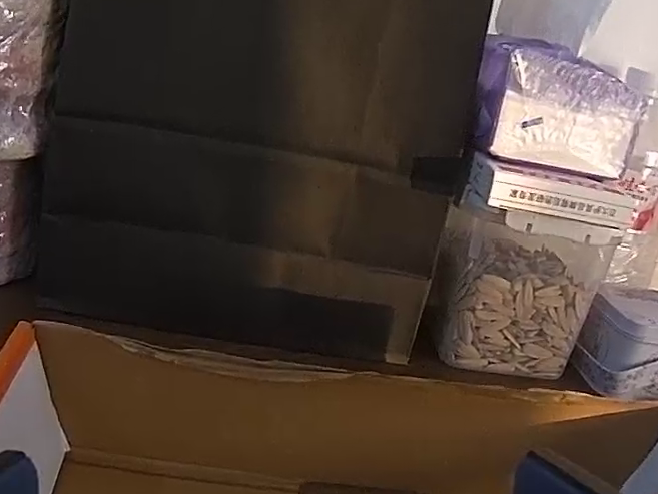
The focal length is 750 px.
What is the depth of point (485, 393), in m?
0.334
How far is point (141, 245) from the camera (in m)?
0.475
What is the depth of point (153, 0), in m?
0.423
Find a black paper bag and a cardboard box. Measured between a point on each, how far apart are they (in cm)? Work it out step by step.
Black paper bag: pixel (273, 86), depth ≈ 44.3 cm
Cardboard box: pixel (344, 407), depth ≈ 33.1 cm
Offset in the image plane ≈ 17.6 cm
Depth offset = 44.3 − 33.1 = 11.2 cm
Straight-line distance = √(offset in the image plane² + depth offset²) = √(17.6² + 11.2²) = 20.9 cm
